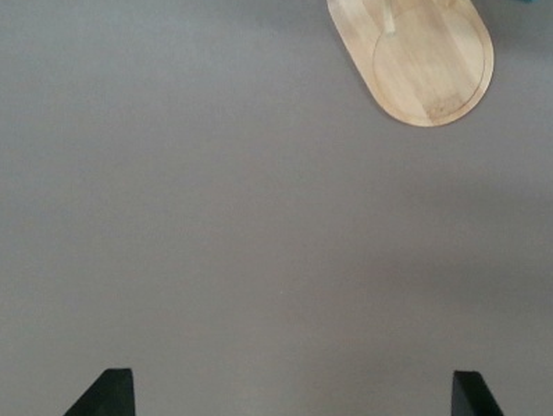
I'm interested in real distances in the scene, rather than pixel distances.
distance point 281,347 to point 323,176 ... 0.22m.
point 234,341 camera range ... 0.66m.
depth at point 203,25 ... 0.59m.
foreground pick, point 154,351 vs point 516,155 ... Point 516,155.
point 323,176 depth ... 0.61m.
